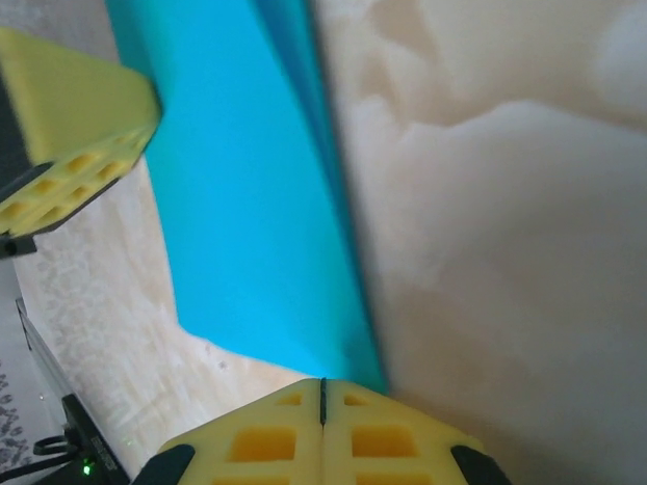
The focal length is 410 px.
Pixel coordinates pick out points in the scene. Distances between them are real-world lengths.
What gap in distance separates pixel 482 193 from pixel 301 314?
5.0 centimetres

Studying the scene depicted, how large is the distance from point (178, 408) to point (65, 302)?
18.5 centimetres

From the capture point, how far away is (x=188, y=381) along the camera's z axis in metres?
0.17

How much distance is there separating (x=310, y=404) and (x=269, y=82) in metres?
0.07

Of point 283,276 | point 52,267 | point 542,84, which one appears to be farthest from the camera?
point 52,267

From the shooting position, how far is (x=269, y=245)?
0.323 feet

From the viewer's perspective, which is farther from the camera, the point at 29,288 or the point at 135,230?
the point at 29,288

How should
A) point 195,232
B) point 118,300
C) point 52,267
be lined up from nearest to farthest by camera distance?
point 195,232, point 118,300, point 52,267

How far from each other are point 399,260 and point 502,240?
0.067 feet

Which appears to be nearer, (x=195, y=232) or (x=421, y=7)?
(x=421, y=7)

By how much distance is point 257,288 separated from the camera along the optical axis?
0.11 m

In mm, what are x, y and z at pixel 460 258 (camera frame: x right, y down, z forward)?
(23, 3, 70)

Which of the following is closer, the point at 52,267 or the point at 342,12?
the point at 342,12

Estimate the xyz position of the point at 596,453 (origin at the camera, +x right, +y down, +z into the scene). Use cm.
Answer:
(4.2, 3.2, 6.2)

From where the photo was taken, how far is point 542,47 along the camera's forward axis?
54 mm

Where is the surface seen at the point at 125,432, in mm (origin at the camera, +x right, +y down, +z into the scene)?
(-137, 132, 279)

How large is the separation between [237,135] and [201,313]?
0.07m

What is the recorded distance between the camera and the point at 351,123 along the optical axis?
0.08m

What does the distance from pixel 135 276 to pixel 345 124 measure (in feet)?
0.47

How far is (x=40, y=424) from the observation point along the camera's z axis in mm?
604

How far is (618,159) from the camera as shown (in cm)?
5.1

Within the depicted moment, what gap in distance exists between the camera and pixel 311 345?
97mm

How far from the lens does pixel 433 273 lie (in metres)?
0.07
